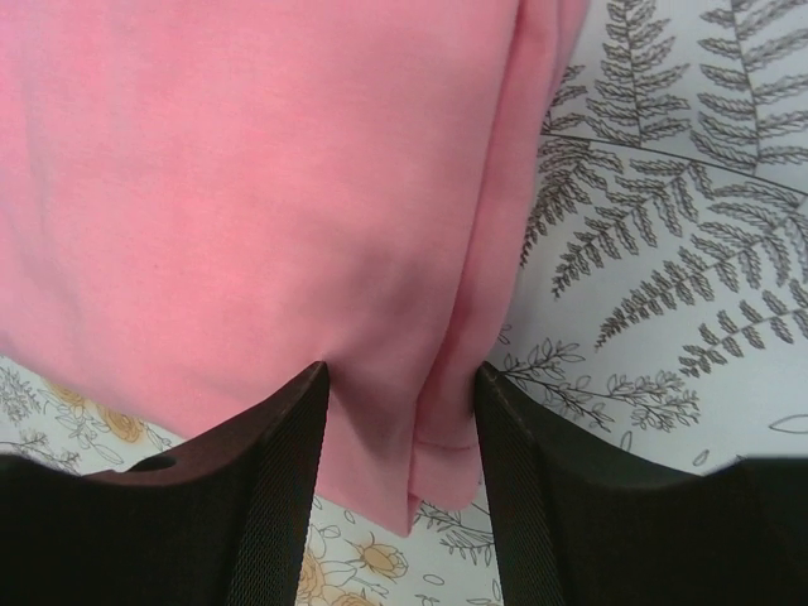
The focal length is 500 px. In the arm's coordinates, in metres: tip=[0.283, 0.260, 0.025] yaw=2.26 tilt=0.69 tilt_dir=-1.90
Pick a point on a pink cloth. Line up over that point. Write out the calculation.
Pink cloth: pixel (254, 190)
Where the gripper would land: (399, 372)
Gap right in the image ≈ -0.039 m
Gap up in the image ≈ 0.053 m
Image right, in the arm's axes = (cos(yaw), sin(yaw)) = (cos(2.26), sin(2.26)) = (-0.636, 0.772)
Image up, in the arm's axes = (-sin(yaw), cos(yaw)) = (-0.772, -0.636)
Move = gap right × image right + gap up × image up = -0.039 × (-0.636, 0.772) + 0.053 × (-0.772, -0.636) = (-0.016, -0.064) m
Target = tip + move = (0.283, 0.260) + (-0.016, -0.064) = (0.267, 0.196) m
Length of the move = √((-0.016)² + (-0.064)²) = 0.066 m
Lined up before the move (within 0.02 m)? 0.066 ≥ 0.02, so no
